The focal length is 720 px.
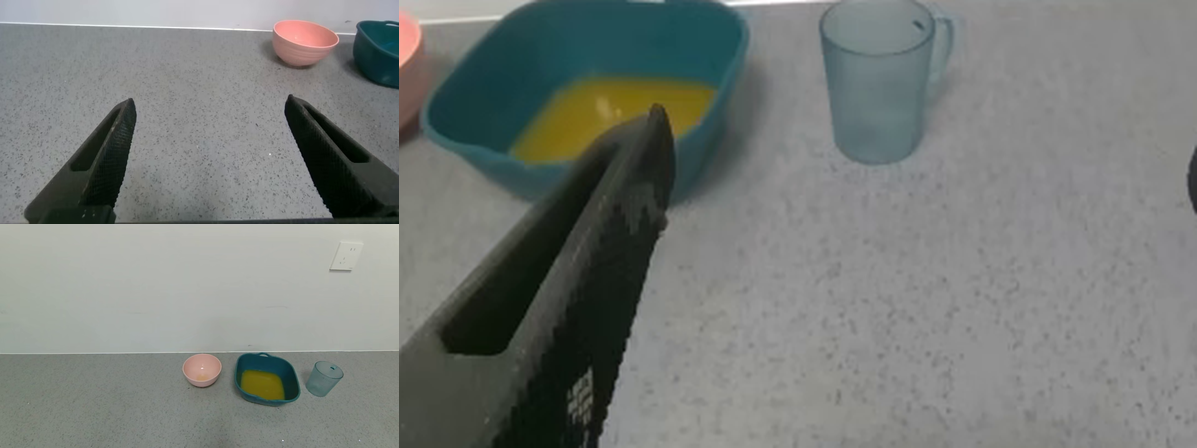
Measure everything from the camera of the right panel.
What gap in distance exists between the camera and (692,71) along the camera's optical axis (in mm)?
629

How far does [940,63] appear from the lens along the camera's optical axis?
0.647 m

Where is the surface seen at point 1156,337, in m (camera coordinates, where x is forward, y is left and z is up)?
(0.435, -0.227, -0.072)

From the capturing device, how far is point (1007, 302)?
465mm

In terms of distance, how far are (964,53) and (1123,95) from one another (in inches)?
5.96

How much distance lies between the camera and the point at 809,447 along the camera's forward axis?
1.344 feet

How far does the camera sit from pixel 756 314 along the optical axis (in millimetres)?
475

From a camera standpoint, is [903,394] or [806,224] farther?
[806,224]

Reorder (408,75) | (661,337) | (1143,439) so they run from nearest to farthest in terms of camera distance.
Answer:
(1143,439) → (661,337) → (408,75)

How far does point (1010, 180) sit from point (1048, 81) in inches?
5.58

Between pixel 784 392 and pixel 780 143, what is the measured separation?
0.229 metres

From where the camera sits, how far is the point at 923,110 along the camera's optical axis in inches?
21.69

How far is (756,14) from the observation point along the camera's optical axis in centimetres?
74.0

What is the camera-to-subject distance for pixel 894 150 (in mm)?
554

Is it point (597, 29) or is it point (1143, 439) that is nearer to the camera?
point (1143, 439)

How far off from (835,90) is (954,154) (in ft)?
0.378

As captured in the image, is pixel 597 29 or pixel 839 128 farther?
pixel 597 29

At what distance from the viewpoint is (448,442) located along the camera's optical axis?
2.80 inches

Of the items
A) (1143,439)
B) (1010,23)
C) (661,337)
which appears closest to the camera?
(1143,439)

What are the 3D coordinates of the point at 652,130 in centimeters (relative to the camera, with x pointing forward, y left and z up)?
(11.6, 2.3, 1.5)

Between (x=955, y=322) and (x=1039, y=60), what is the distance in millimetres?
315

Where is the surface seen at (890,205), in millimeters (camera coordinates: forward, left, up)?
(533, -70, 15)

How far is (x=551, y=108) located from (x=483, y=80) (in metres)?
0.063
